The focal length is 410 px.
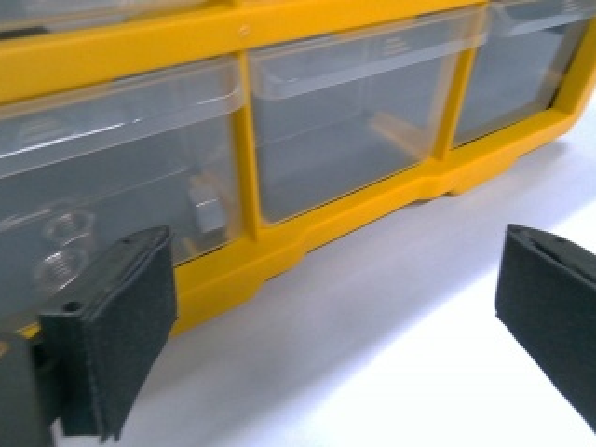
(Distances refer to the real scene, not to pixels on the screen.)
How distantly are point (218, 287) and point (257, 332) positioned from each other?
0.086 ft

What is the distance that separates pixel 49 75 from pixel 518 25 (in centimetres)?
19.6

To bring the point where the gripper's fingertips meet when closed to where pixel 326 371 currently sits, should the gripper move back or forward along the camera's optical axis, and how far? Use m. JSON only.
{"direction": "forward", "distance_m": 0.048}

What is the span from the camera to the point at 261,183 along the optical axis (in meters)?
0.169

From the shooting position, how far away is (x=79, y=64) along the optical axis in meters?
0.102

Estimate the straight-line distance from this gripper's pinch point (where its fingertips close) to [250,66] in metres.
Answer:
0.064

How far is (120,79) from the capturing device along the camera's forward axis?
11.0cm

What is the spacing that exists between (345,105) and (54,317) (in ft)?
0.470

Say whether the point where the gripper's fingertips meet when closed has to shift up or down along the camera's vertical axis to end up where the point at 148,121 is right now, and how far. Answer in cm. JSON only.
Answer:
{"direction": "up", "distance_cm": 3.6}

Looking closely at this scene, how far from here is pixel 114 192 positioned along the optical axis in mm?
134

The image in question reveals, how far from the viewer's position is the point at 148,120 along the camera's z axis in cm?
11.4

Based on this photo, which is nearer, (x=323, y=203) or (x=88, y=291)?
(x=88, y=291)

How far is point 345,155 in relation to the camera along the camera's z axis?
0.193 metres

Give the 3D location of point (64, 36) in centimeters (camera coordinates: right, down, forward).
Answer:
(-5.8, -4.6, 9.8)

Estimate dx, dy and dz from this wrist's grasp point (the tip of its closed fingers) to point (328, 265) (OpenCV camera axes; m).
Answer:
(0.007, 0.014, 0.090)

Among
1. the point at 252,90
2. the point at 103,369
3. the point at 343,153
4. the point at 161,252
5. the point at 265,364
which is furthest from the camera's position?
the point at 343,153

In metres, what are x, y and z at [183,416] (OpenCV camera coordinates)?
(-0.042, 0.071, 0.147)

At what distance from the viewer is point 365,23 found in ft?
0.475

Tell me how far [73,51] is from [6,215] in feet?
0.177

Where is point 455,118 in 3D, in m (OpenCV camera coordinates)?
(0.084, -0.056, 0.216)

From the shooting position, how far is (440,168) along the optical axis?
0.229 meters

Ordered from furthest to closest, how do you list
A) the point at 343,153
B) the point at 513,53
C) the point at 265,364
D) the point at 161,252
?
the point at 513,53 > the point at 343,153 > the point at 265,364 > the point at 161,252

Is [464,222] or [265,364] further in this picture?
[464,222]

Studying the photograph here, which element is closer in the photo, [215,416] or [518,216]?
[215,416]

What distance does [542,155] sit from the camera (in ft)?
0.932

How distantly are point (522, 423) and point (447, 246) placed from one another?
91 mm
